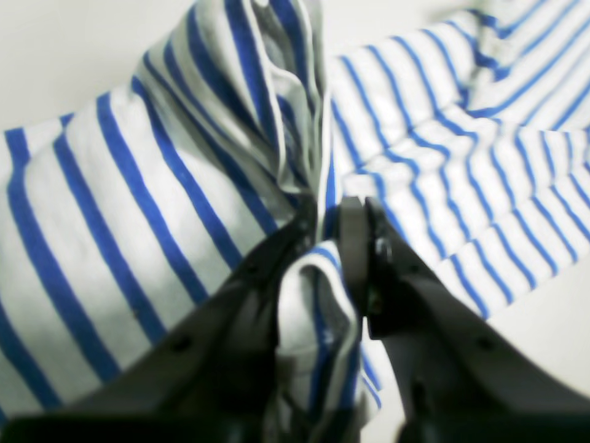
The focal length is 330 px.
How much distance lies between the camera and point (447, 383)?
0.06 m

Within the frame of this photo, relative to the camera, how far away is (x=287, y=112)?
125 mm

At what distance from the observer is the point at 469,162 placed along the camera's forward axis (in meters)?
0.17

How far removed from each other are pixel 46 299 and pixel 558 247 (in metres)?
0.26

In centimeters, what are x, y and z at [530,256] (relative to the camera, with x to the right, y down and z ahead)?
(13.4, 2.0, 17.4)

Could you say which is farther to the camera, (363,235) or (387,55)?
(387,55)

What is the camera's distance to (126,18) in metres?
0.17

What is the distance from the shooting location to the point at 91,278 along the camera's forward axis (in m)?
0.15

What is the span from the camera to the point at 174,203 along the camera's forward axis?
15.1 centimetres

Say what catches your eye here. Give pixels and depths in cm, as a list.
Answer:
- T-shirt [489,154]: 17.0 cm

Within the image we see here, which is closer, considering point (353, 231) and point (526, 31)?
point (353, 231)

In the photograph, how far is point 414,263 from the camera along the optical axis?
8.3cm

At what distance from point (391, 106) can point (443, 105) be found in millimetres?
30

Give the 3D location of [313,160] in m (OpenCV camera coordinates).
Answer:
(0.007, -0.021, 0.118)

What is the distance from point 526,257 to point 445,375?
155 millimetres

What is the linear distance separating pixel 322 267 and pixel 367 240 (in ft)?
0.05

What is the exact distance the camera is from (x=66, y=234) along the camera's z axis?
14.7 centimetres

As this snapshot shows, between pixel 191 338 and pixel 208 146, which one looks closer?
pixel 191 338
